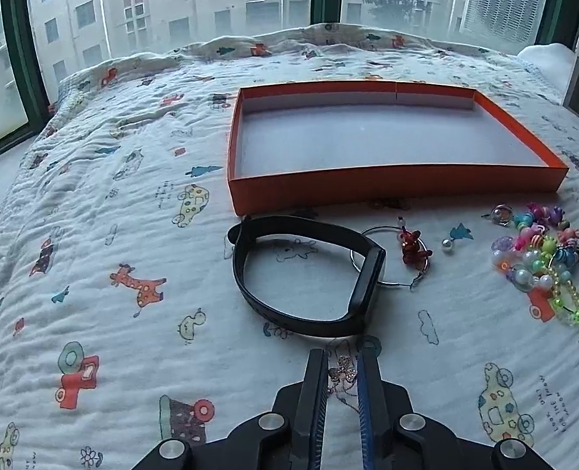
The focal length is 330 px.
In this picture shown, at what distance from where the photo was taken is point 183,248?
21.7cm

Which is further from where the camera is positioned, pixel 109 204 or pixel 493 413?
pixel 109 204

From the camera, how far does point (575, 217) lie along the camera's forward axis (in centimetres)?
21.8

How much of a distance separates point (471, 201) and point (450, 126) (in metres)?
0.141

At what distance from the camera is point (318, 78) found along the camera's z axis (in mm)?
436

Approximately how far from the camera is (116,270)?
208 mm

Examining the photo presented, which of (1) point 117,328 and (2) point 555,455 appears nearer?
(2) point 555,455

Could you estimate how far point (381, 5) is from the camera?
0.545 m

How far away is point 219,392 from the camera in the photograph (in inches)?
5.68

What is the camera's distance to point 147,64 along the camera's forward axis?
0.502 meters

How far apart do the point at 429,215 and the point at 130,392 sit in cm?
22.4

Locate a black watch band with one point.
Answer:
(371, 274)

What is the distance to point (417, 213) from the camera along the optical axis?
22.6 cm

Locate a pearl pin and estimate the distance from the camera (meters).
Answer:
(447, 247), 0.196 meters

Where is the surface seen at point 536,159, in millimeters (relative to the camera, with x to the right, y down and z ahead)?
(253, -89, 268)

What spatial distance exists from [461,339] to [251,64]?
20.24 inches

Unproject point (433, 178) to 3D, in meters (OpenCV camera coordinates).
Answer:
(0.105, -0.044, 0.225)

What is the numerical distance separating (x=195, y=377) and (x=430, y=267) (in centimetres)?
15.0

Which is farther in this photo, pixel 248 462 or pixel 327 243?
pixel 327 243

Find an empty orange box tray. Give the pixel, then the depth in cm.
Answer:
(398, 183), 22.7 cm
